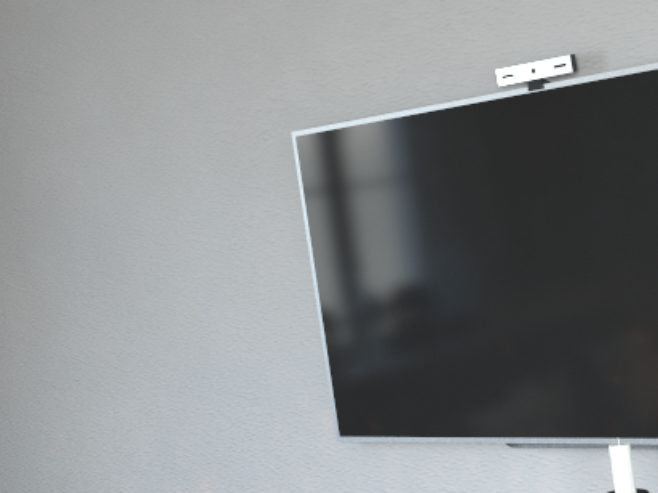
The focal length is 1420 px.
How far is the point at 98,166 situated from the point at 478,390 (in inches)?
41.7

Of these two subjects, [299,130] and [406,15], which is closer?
[406,15]

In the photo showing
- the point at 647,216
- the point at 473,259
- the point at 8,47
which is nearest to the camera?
the point at 647,216

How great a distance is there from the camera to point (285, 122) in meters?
2.80

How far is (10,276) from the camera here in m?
3.37

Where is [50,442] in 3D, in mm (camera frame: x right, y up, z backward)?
(-668, -473, -3353)

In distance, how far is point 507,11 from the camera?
2483mm

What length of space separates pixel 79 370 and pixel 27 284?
0.25m

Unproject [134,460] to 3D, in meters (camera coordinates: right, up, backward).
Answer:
(-0.44, -0.49, -3.18)

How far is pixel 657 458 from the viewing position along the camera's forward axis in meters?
2.42

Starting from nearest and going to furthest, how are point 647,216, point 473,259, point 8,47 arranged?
point 647,216 < point 473,259 < point 8,47

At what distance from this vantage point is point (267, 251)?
287cm

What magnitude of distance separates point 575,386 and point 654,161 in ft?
1.33

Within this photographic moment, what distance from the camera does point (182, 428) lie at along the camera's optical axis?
308 cm

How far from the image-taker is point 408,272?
8.61 ft

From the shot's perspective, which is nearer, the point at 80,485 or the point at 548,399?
the point at 548,399

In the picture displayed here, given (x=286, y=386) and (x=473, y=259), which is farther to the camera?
(x=286, y=386)

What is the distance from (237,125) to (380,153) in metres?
0.38

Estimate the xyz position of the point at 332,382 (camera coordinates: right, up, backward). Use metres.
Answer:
(0.01, -0.26, -2.76)

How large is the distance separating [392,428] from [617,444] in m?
0.75

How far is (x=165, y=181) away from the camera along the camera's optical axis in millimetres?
3018

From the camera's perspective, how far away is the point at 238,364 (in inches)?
116

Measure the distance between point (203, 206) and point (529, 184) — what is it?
78 cm
